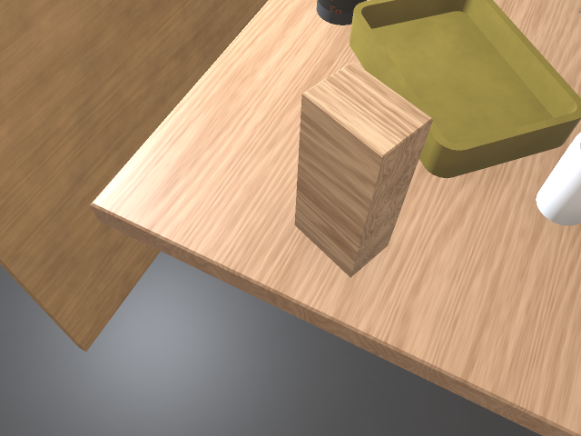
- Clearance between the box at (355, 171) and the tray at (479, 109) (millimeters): 87
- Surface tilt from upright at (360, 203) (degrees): 0
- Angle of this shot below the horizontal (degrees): 57
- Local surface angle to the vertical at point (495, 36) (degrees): 0
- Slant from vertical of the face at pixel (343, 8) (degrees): 0
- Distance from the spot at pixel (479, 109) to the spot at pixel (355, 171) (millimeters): 253
